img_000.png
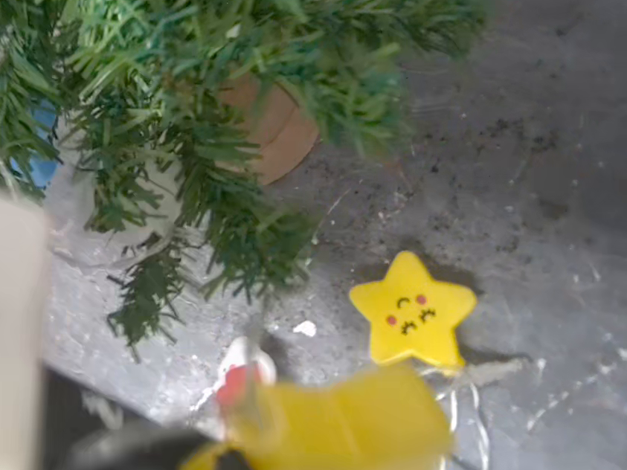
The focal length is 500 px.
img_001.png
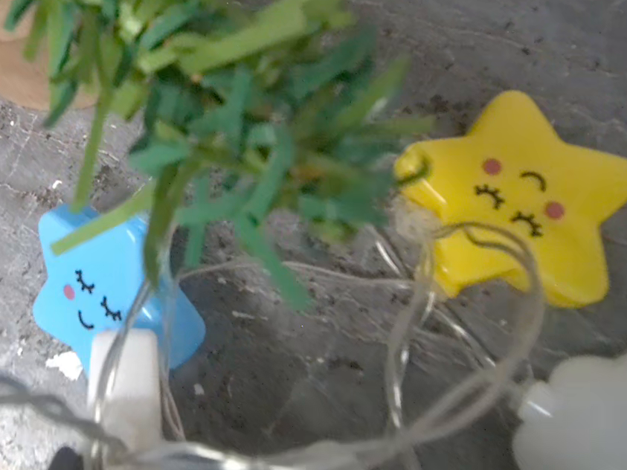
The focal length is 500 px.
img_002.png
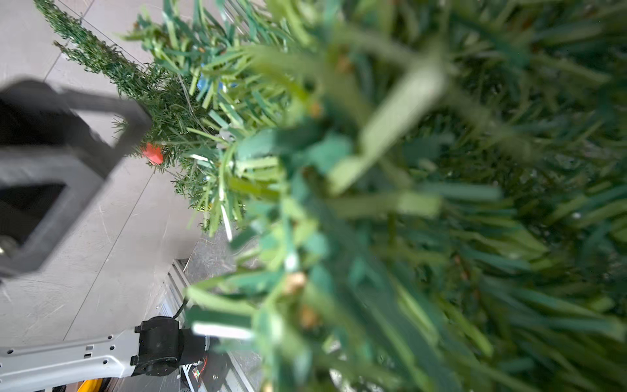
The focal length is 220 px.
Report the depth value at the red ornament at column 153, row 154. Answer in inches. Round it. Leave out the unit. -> 13
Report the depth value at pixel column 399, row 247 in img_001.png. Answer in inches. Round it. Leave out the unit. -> 7
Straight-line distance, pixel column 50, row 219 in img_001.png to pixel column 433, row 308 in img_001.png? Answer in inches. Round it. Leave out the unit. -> 5
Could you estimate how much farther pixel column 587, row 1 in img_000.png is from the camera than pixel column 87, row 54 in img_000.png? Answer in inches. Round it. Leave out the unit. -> 7
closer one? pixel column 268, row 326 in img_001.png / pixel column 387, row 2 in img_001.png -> pixel column 268, row 326 in img_001.png
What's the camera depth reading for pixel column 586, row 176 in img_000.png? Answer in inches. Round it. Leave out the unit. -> 12
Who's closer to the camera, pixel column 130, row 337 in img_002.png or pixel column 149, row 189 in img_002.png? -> pixel column 130, row 337 in img_002.png
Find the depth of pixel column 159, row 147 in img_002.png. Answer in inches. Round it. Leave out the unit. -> 13
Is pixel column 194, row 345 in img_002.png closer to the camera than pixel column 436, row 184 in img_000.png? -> No.
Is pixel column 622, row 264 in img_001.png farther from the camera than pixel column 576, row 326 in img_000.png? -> No.
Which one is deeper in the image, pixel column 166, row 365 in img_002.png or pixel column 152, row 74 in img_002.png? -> pixel column 152, row 74 in img_002.png
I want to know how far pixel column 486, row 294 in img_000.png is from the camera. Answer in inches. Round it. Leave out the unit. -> 12
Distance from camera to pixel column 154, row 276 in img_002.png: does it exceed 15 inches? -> Yes.
